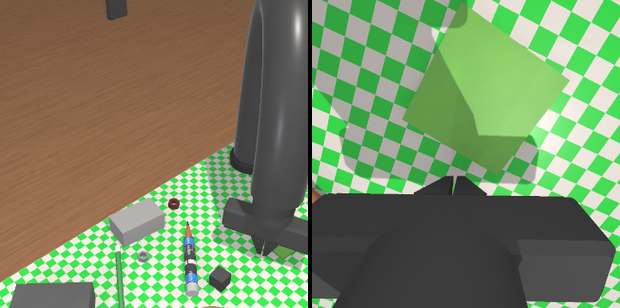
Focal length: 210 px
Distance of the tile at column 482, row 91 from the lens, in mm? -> 141 millimeters
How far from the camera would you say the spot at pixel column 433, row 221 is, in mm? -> 70 millimeters
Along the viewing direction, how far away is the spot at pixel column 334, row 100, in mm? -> 153 millimeters
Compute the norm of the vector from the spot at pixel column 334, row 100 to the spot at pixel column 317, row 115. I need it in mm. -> 19 millimeters
